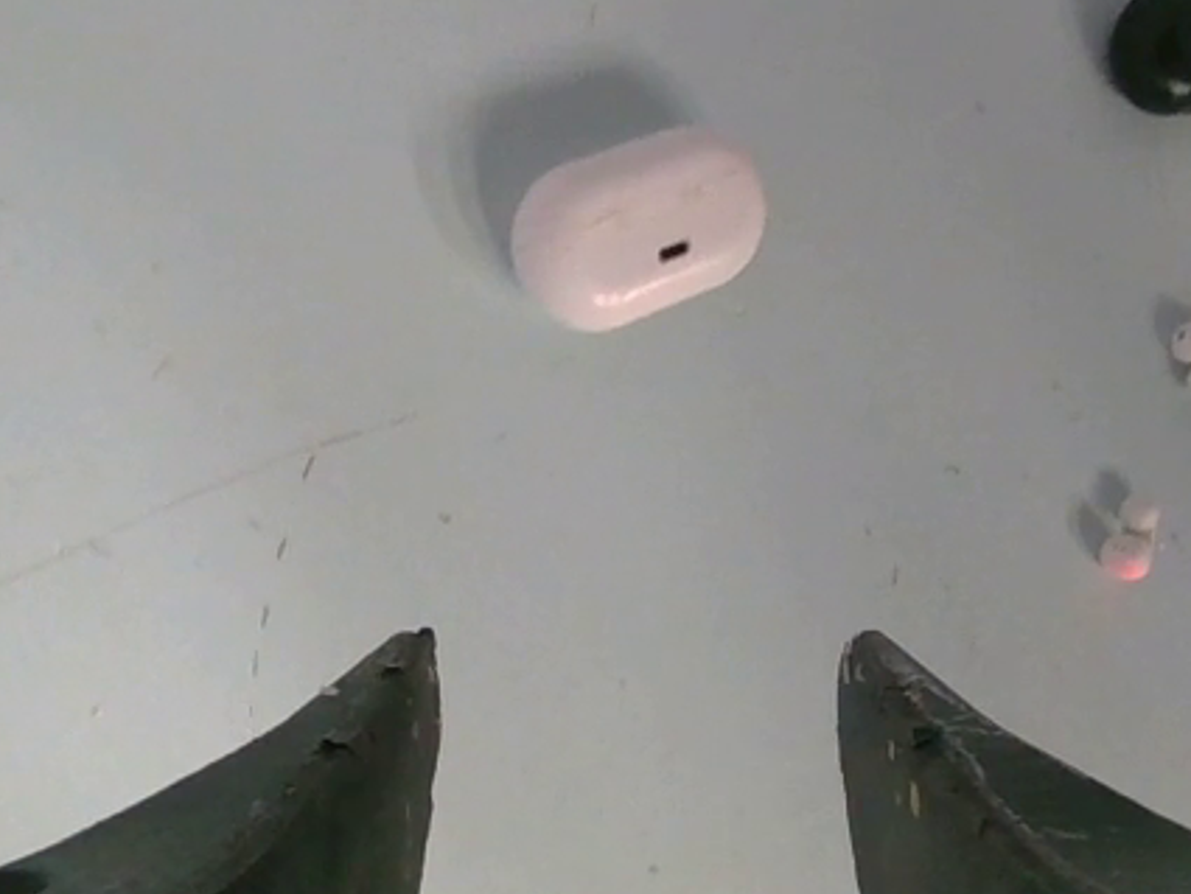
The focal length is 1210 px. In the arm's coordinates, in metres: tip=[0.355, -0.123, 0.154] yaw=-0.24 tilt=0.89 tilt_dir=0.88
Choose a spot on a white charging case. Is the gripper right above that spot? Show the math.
White charging case: at (643, 217)
Spot straight below the gripper: (337, 537)
Error right in the image ≈ 0.066 m
Error up in the image ≈ 0.074 m
Image right, in the arm's axes = (cos(yaw), sin(yaw)) = (cos(-0.24), sin(-0.24)) = (0.971, -0.238)
Image up, in the arm's axes = (-sin(yaw), cos(yaw)) = (0.238, 0.971)
Move = error right × image right + error up × image up = 0.066 × (0.971, -0.238) + 0.074 × (0.238, 0.971) = (0.082, 0.056) m
Goal = tip + move = (0.355, -0.123) + (0.082, 0.056) = (0.437, -0.067) m
Distance to move = √(0.082² + 0.056²) = 0.099 m
Lined up (within 0.02 m)? 0.099 ≥ 0.02, so no
